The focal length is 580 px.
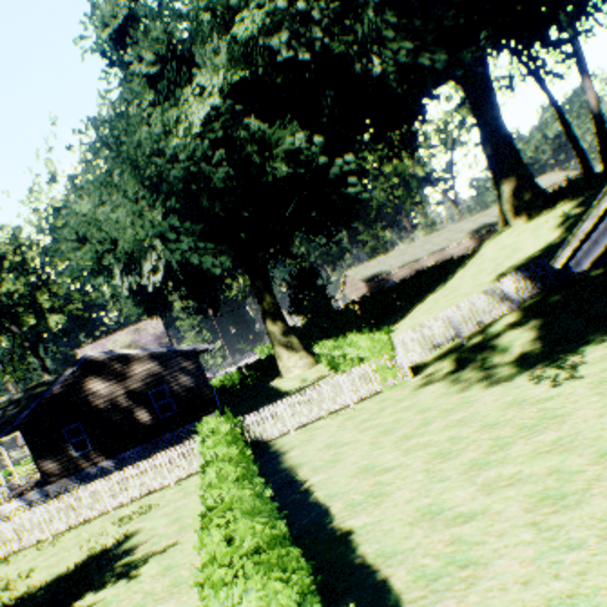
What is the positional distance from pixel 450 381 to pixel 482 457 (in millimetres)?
8501

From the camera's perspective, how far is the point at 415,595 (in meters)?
7.37

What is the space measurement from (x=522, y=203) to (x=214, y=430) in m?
28.8

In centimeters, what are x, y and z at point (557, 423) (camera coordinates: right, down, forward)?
(503, 250, 1202)

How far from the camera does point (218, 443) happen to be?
48.4ft

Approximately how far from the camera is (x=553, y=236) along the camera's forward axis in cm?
3310

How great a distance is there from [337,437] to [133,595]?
8.73 metres

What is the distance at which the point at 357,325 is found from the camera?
57833mm

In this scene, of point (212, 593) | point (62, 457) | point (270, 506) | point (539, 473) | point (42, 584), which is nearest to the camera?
point (212, 593)

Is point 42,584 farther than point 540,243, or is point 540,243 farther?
point 540,243

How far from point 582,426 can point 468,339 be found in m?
12.8

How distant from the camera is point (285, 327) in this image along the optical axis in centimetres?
4043

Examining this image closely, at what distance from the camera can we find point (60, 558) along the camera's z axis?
16528 mm

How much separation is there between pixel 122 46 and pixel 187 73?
879 cm

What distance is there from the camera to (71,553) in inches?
657

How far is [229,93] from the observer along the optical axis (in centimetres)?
2974

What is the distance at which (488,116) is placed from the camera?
129ft

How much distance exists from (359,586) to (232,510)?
2.21m

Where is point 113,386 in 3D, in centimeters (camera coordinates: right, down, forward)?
(-1020, 451, 2973)

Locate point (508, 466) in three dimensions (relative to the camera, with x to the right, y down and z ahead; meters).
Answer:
(3.69, 3.04, 10.68)

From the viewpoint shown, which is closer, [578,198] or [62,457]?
[62,457]

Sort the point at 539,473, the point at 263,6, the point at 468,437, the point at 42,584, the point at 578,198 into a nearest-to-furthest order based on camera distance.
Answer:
the point at 539,473 < the point at 468,437 < the point at 42,584 < the point at 263,6 < the point at 578,198

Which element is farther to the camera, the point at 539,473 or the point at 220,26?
the point at 220,26
